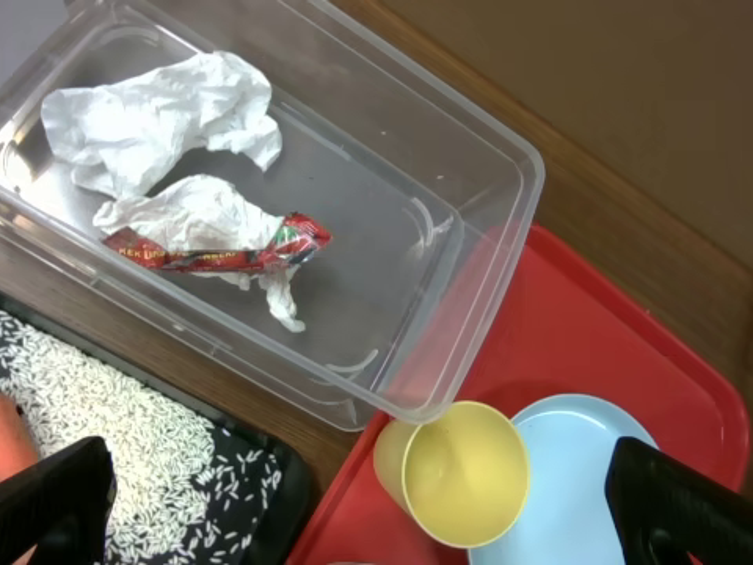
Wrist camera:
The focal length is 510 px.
Coming at the yellow cup from the side opposite the gripper: is that from the right or left in the image?
[A] right [B] left
-> A
Asked to hand over the left-hand one of the two as seen in the picture, which would you give, the yellow cup or the red wrapper?
[A] the yellow cup [B] the red wrapper
-> B
If you swept your eyes down from the top edge of the picture, which of the yellow cup or the red wrapper would you come to first?
[A] the red wrapper [B] the yellow cup
-> A
If this image were a map with north pointing up, which of the yellow cup or the red wrapper would lie further north?
[A] the yellow cup [B] the red wrapper
-> B
If one arm comes in from the left edge of the photo and another from the right, which arm is farther from the plate @ [571, 426], right or left?
[A] left [B] right
-> A
